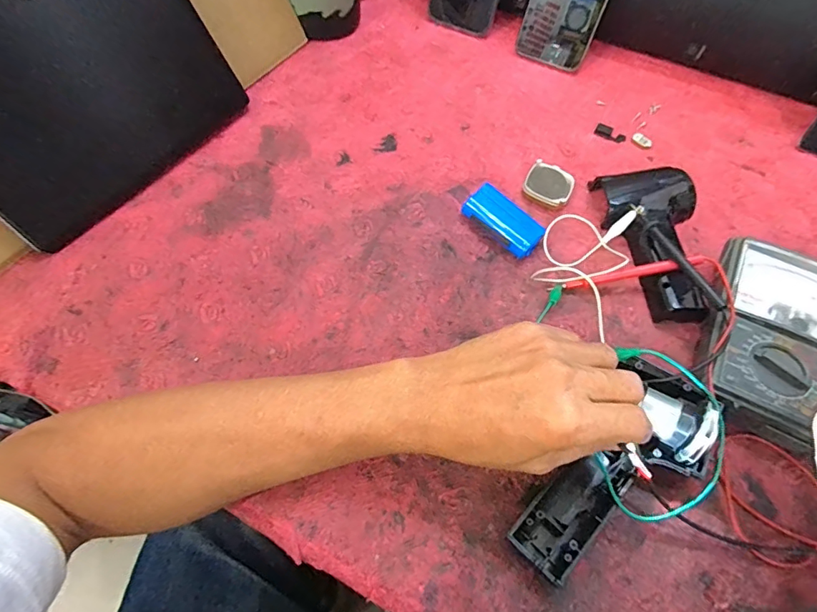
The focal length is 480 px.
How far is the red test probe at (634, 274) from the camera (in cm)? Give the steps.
Edge pixels: (562, 285), (707, 259)
Real size ≈ 11.9 cm
Size in the image = √((707 − 562)² + (285 − 259)²) = 147 px
Depth = focal length × real size ÷ size in the image = 480 × 11.9 ÷ 147 = 38.9 cm
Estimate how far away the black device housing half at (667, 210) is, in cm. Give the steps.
Edge pixels: (638, 171), (660, 322)
Real size ≈ 12.9 cm
Size in the image = √((660 − 638)² + (322 − 171)²) = 153 px
Depth = focal length × real size ÷ size in the image = 480 × 12.9 ÷ 153 = 40.5 cm
